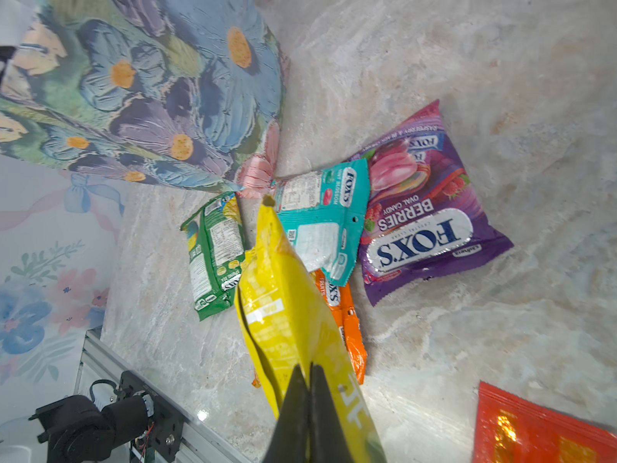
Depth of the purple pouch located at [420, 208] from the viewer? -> 250 millimeters
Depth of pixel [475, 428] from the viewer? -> 229 millimeters
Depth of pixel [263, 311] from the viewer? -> 99 millimeters
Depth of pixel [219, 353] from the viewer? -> 404 millimeters
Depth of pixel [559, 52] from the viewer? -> 235 millimeters
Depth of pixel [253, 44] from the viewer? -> 315 millimeters
